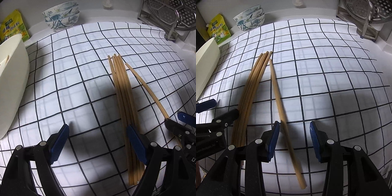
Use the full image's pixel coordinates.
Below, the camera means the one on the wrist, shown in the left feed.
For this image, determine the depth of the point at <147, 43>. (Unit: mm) I'd say 216 mm.
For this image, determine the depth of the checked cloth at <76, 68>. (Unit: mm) I'd say 166 mm.
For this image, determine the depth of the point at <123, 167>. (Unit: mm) I'd say 101 mm.
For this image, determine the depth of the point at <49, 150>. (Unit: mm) I'd say 64 mm.
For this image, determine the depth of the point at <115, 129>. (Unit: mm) I'd say 125 mm.
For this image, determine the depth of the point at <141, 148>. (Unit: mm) I'd say 71 mm.
